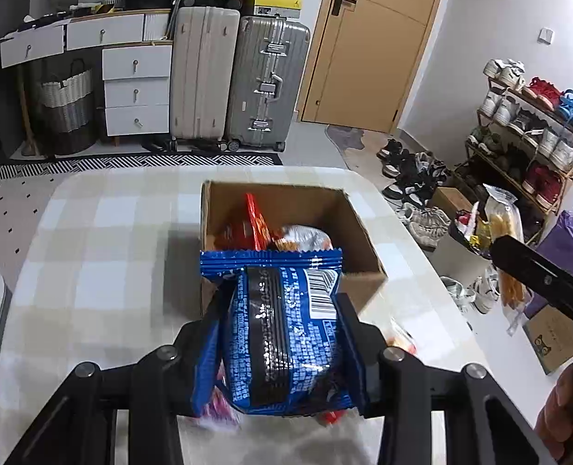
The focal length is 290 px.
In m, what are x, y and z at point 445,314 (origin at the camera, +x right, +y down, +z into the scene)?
(0.269, 0.140, 0.419)

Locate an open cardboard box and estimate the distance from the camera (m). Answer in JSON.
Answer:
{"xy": [363, 232], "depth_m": 0.376}

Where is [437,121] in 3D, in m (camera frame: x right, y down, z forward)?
(1.226, -0.889, 1.969)

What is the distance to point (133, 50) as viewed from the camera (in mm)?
974

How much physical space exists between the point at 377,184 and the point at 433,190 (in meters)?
0.343

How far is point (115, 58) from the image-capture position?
0.962 m

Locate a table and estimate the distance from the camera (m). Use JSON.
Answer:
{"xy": [113, 232], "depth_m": 0.403}

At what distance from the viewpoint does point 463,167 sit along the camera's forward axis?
5.153 feet

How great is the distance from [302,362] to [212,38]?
138.3 cm

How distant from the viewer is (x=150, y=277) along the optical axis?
363 millimetres

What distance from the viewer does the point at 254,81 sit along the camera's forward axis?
1275 millimetres

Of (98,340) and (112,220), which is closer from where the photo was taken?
(98,340)

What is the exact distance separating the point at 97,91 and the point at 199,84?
60.2 centimetres

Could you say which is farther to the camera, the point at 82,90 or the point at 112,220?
the point at 82,90

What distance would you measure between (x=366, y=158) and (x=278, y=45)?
988 millimetres

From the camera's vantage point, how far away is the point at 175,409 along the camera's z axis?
2.41 inches

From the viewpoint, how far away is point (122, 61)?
991mm

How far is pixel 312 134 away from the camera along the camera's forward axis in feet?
6.398
